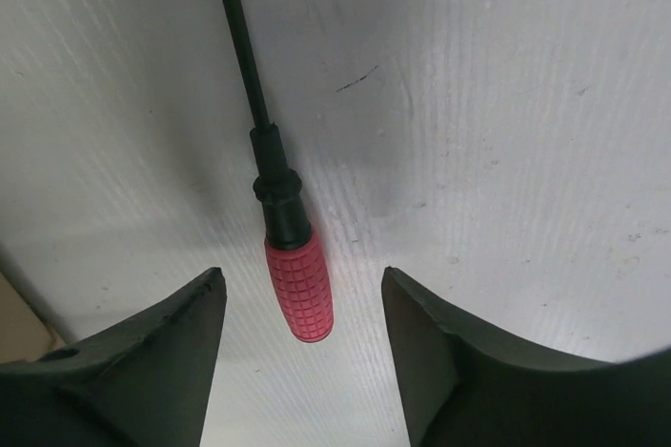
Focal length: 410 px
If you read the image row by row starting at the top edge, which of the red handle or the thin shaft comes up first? the thin shaft
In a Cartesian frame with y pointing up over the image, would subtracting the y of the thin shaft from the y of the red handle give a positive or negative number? negative
